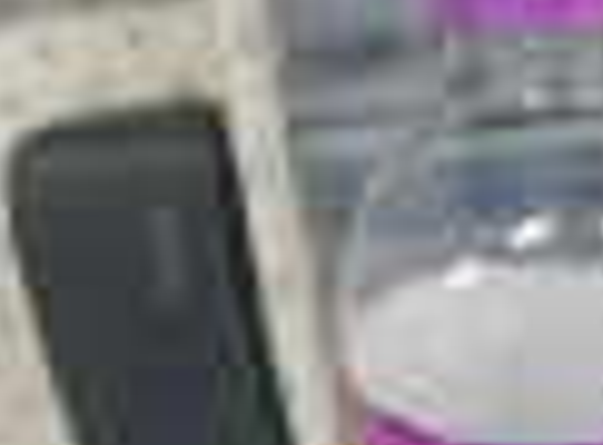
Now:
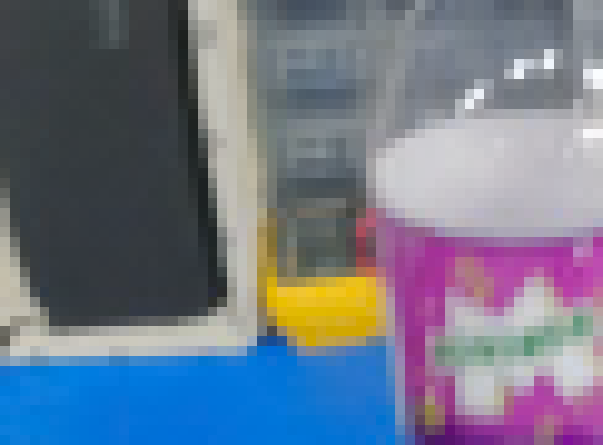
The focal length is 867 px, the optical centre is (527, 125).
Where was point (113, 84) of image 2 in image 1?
[180, 333]
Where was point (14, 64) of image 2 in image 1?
[72, 313]
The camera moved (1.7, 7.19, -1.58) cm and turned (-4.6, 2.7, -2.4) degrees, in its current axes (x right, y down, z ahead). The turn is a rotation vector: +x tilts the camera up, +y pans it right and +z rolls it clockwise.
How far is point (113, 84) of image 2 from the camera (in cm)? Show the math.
Match in image 1: (180, 333)
Lens distortion: too large to triangulate
Depth by eye: about 34.7 cm
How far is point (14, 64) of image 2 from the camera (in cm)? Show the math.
Match in image 1: (72, 313)
Lens distortion: too large to triangulate
Depth by eye: about 33.3 cm
